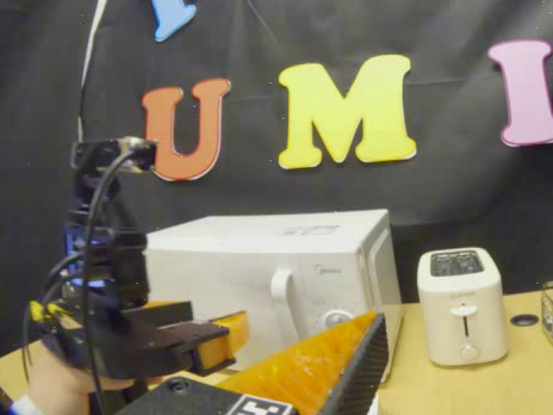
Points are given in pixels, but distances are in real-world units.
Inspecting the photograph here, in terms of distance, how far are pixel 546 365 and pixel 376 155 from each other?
668 millimetres

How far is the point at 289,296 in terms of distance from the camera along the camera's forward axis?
0.51 m

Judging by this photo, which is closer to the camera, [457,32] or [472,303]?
[472,303]

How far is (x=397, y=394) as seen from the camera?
1.590ft

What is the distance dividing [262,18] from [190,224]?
0.68 m

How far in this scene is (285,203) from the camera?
1021 mm

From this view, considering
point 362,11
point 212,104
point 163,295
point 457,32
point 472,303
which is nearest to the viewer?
point 472,303

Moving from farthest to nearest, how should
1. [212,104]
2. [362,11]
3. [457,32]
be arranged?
[212,104], [362,11], [457,32]

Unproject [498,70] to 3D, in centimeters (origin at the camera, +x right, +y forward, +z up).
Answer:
(51.9, 75.4, 38.5)

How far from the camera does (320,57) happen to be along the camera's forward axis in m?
0.96

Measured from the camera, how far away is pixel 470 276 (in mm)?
514

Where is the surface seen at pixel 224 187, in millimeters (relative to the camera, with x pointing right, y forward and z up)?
(-150, 1084, 57)

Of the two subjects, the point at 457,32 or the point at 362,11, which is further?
the point at 362,11

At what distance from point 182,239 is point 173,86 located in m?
0.66

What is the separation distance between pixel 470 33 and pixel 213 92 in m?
0.73

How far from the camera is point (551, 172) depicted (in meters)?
0.72

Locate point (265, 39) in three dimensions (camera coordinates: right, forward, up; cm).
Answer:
(-7.3, 101.1, 52.2)

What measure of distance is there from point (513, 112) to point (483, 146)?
0.12 m

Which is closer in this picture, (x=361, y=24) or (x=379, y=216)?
(x=379, y=216)

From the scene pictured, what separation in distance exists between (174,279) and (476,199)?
0.70 m

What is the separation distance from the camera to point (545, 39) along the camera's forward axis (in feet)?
2.23

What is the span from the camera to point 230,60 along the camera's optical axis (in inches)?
41.07

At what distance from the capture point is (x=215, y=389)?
0.10m
